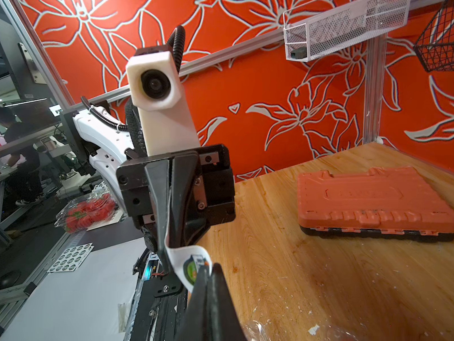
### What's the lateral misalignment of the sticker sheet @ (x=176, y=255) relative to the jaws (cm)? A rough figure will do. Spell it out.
left: two centimetres

